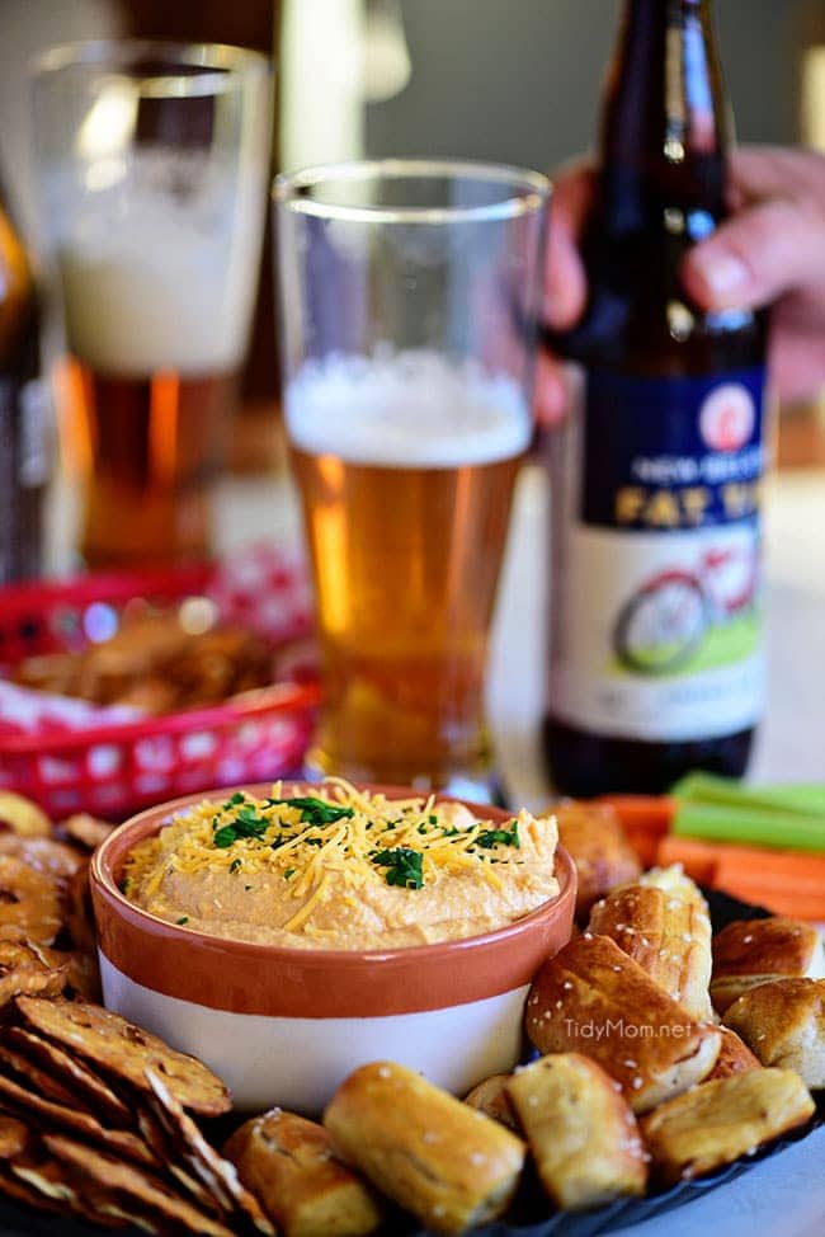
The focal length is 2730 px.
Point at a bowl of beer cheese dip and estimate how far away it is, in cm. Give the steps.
Position in the image: (331, 931)
Endpoints: (99, 931), (567, 931)
Size in pixels = 567 − 99 = 468 px
Actual size ≈ 10.8 cm
Distance from the camera = focal length × actual size / size in pixels = 2730 × 10.8 / 468 = 63.0 cm
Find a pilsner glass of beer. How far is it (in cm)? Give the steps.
Position in the image: (406, 445)
Endpoints: (401, 780), (416, 160)
Size in pixels = √((416 − 401)² + (780 − 160)²) = 620 px
Actual size ≈ 19.5 cm
Distance from the camera = focal length × actual size / size in pixels = 2730 × 19.5 / 620 = 85.9 cm
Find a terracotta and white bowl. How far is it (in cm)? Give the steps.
Position in the image: (320, 991)
Endpoints: (103, 968), (522, 1010)
Size in pixels = √((522 − 103)² + (1010 − 968)²) = 421 px
Actual size ≈ 9.6 cm
Distance from the camera = focal length × actual size / size in pixels = 2730 × 9.6 / 421 = 62.3 cm
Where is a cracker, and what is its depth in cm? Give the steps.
Position in the image: (127, 1050)
Endpoints: (18, 1000), (229, 1101)
Size in pixels = √((229 − 18)² + (1101 − 1000)²) = 234 px
Actual size ≈ 5.2 cm
Distance from the camera = focal length × actual size / size in pixels = 2730 × 5.2 / 234 = 60.7 cm
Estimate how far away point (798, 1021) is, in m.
0.642
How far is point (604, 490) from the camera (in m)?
0.893
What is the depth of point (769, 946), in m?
0.688
